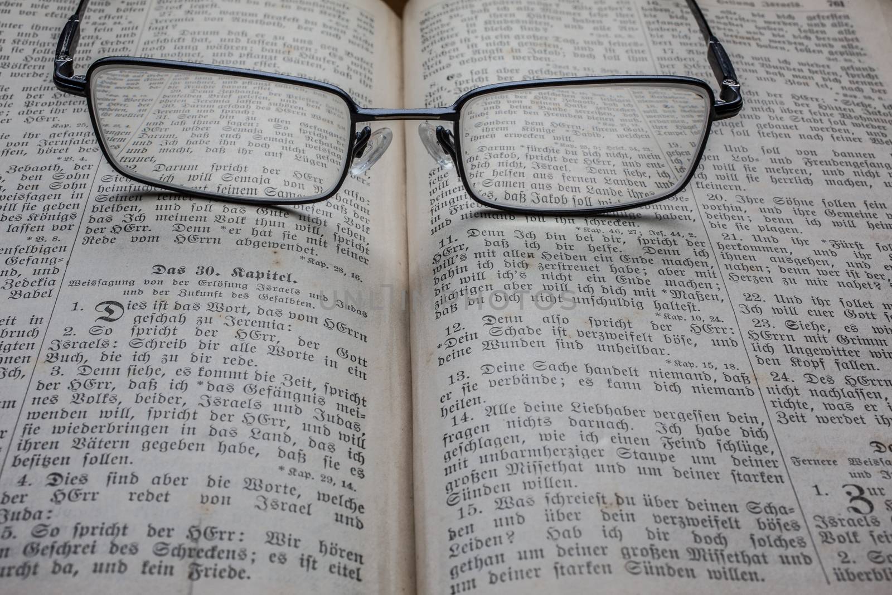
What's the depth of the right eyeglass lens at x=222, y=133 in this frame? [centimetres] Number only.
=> 19.5
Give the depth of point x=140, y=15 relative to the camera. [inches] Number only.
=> 8.6
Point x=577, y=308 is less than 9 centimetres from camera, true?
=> No.
